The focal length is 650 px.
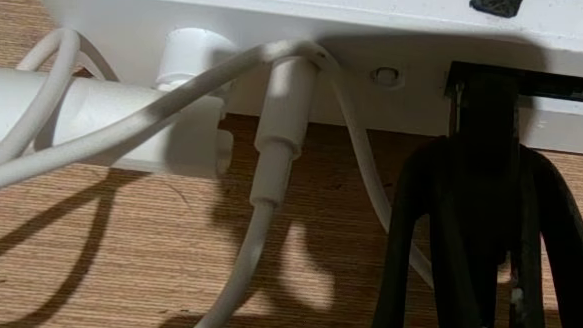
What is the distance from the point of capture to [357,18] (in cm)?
10.1

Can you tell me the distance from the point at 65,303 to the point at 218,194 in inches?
1.42

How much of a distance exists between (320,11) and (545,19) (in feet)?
0.117

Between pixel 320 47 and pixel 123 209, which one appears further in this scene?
pixel 123 209

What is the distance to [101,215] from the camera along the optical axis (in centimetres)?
14.3

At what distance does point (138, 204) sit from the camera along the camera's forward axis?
0.470 ft

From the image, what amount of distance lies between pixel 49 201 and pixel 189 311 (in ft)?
0.125

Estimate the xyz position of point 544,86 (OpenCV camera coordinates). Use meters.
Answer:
(0.044, -0.014, 0.108)

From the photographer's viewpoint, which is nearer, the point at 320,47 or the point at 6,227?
the point at 320,47

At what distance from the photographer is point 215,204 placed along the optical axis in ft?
0.465

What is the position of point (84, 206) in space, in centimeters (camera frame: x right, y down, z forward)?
(-4.1, 0.9, 14.4)

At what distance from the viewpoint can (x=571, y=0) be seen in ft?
0.323

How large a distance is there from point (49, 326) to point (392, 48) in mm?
85

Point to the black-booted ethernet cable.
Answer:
(484, 114)

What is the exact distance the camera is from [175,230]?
140 mm

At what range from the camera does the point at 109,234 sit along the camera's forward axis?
0.141 m

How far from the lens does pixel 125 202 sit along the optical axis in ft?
0.471
